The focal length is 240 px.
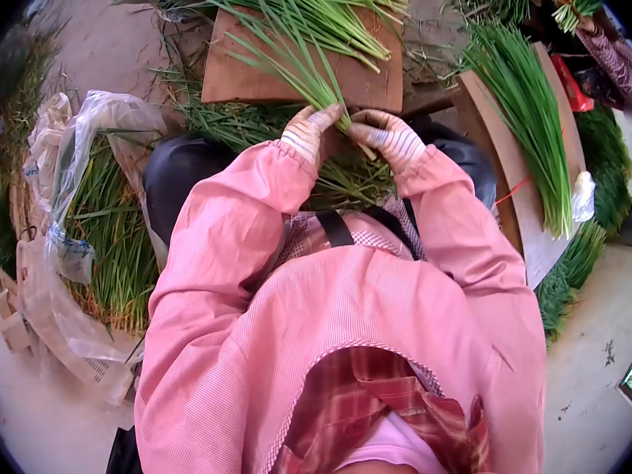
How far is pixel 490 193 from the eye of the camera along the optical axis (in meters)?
0.33

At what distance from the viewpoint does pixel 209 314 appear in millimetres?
213

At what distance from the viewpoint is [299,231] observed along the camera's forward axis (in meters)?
0.41

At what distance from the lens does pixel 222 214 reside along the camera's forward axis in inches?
10.22

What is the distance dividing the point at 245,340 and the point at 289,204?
17.5cm

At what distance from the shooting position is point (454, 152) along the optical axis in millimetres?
345

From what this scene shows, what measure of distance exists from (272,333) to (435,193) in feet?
0.80

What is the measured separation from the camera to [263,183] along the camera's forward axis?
275 millimetres

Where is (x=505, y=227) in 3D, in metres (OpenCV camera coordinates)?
(0.481, -0.025, 0.477)

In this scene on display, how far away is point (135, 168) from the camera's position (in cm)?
39.5

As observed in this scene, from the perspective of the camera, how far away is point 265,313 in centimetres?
18.1

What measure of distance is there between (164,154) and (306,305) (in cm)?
26.5

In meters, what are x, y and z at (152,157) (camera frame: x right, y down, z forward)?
(-0.229, -0.114, 0.272)

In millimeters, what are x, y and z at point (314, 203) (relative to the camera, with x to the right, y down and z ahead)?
(-4, -74, 532)

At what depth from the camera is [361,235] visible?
330mm
